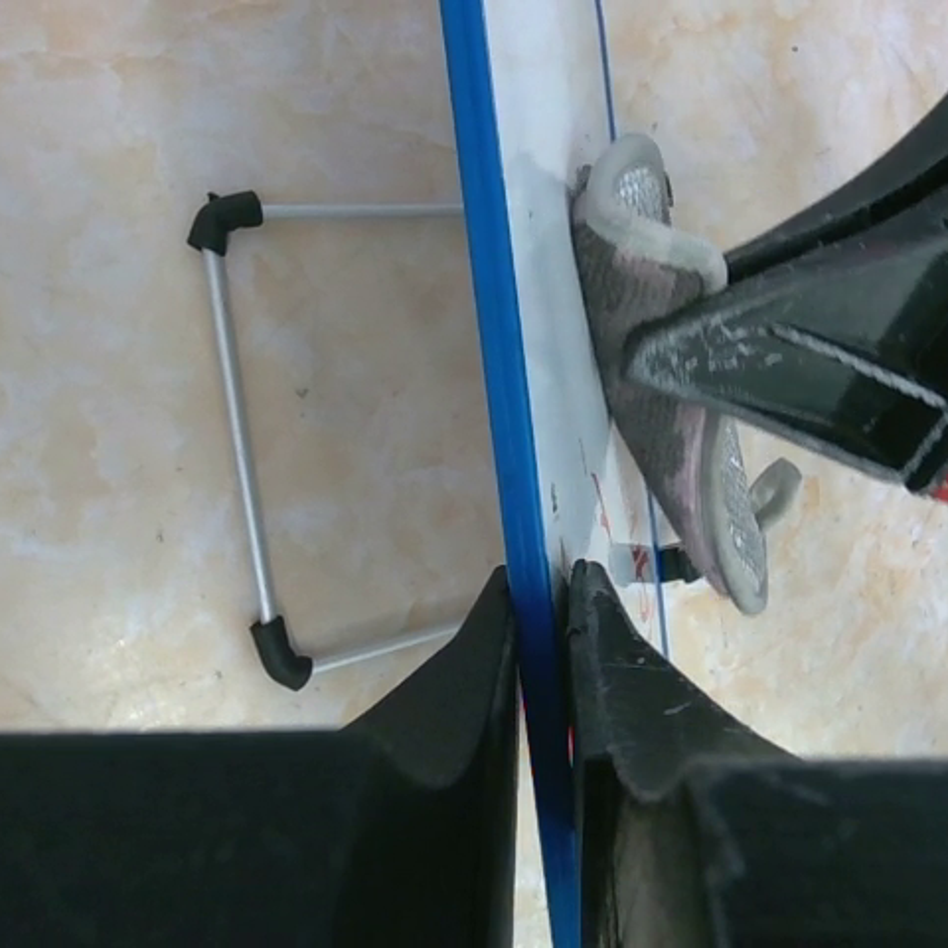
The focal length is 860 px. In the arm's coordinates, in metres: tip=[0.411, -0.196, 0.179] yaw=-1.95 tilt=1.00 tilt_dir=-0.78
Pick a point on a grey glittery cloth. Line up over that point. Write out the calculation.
Grey glittery cloth: pixel (648, 267)
Going straight down, the gripper lands at: (302, 540)
Error right in the image ≈ 0.036 m
Error up in the image ≈ 0.065 m
Image right, in the arm's axes = (cos(yaw), sin(yaw)) = (cos(-1.95), sin(-1.95)) = (-0.370, -0.929)
Image up, in the arm's axes = (-sin(yaw), cos(yaw)) = (0.929, -0.370)
Move = error right * image right + error up * image up = 0.036 * (-0.370, -0.929) + 0.065 * (0.929, -0.370) = (0.047, -0.057) m
Target = tip + move = (0.411, -0.196) + (0.047, -0.057) = (0.458, -0.253) m
Distance to move = sqrt(0.047^2 + (-0.057)^2) = 0.074 m
Already lined up (within 0.02 m)? 0.074 >= 0.02, so no
